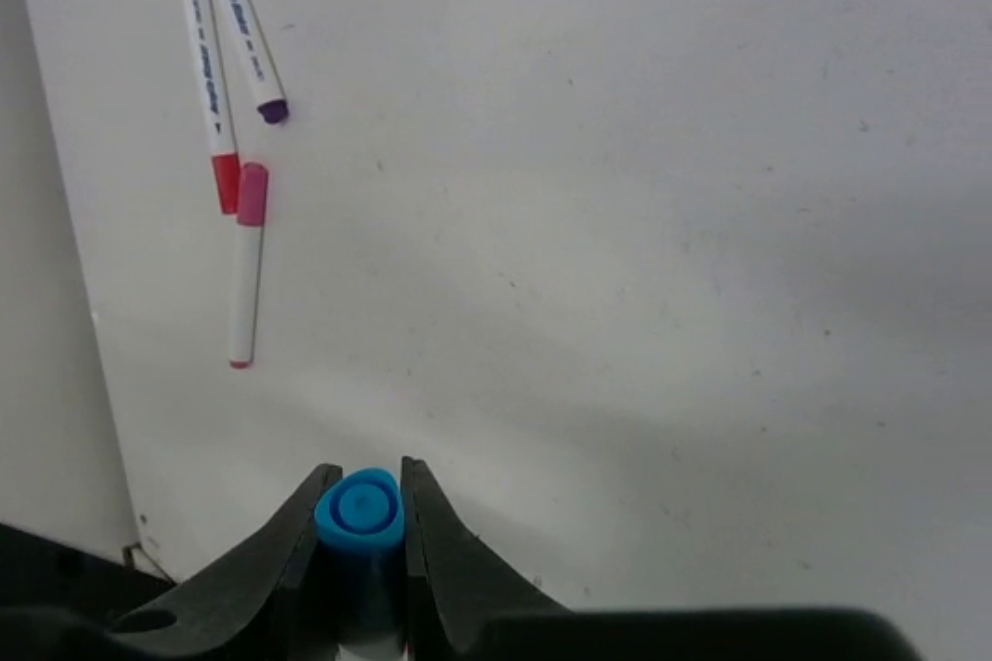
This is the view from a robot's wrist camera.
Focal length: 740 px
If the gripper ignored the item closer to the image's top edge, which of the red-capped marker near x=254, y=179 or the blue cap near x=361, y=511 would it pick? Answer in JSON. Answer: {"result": "the blue cap"}
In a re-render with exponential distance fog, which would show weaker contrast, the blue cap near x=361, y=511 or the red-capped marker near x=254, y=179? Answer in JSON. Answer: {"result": "the red-capped marker"}
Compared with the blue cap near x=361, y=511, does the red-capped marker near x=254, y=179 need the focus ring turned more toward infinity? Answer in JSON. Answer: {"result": "yes"}
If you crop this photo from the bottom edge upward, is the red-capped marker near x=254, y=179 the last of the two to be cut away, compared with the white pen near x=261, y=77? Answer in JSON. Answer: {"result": "no"}
